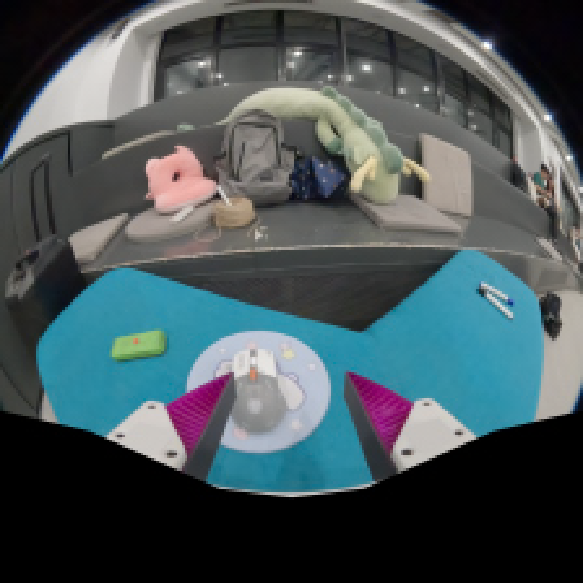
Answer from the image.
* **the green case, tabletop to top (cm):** 2.4
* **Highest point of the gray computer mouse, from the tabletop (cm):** 4.6
